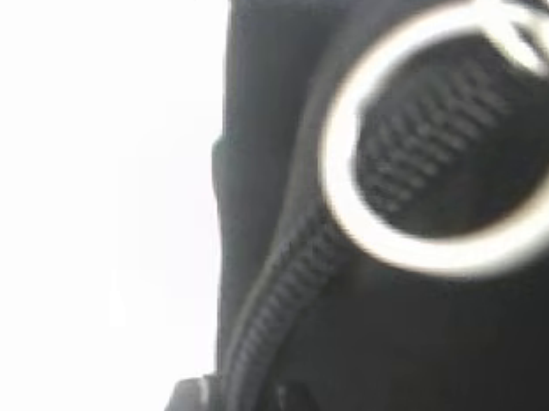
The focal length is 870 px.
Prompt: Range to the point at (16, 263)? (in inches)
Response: 10.5 in

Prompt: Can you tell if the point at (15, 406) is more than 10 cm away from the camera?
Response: yes

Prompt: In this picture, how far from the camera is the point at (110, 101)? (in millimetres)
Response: 329 mm

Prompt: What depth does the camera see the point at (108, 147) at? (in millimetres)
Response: 308 mm

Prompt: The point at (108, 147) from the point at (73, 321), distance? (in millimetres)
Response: 81 mm

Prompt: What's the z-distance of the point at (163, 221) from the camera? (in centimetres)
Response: 28.0 cm

